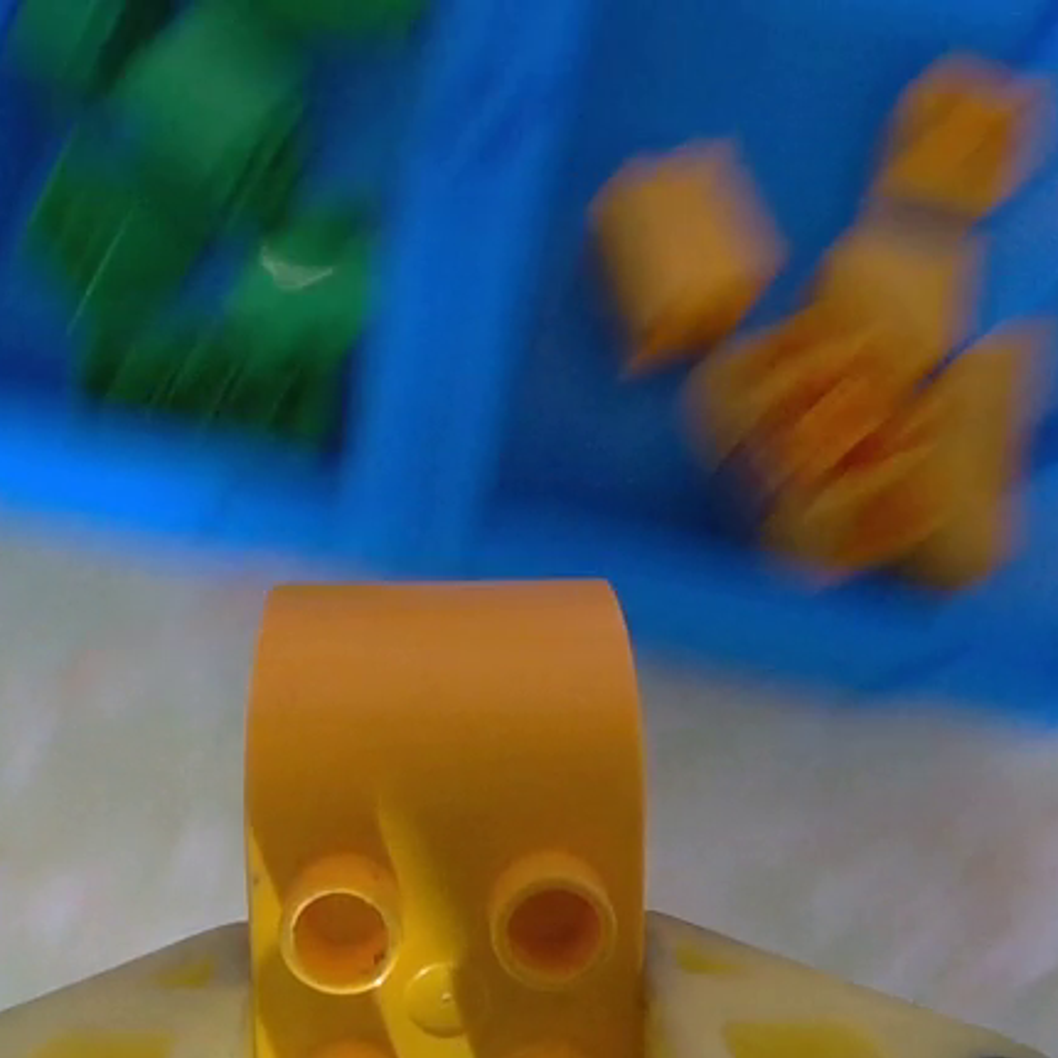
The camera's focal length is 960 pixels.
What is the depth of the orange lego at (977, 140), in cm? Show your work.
Physical size ≈ 3.7 cm
Endpoints: (893, 120), (1029, 153)
Size in the image = √((1029 - 893)² + (153 - 120)²) = 140 px
Depth = focal length × physical size / size in the image = 960 × 3.7 / 140 = 25.4 cm
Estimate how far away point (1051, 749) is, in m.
0.248
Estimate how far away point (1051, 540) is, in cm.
21.8
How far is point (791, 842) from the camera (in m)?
0.241
